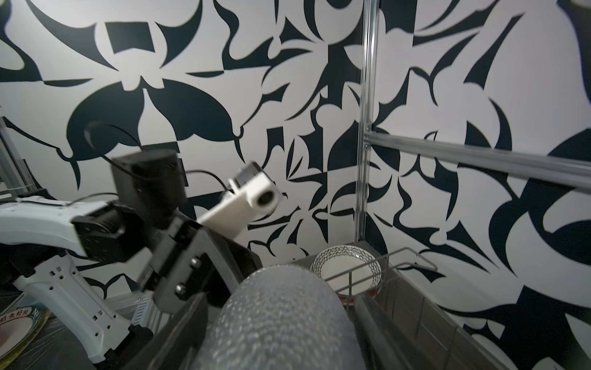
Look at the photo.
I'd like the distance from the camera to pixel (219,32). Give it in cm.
About 55.6cm

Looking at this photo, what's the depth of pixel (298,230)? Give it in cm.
About 83.3cm

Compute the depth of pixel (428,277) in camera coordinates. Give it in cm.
About 61.7cm

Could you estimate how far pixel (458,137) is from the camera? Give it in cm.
About 47.0cm

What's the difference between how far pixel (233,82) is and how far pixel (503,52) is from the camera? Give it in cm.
About 23.3cm

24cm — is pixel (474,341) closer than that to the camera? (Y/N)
N

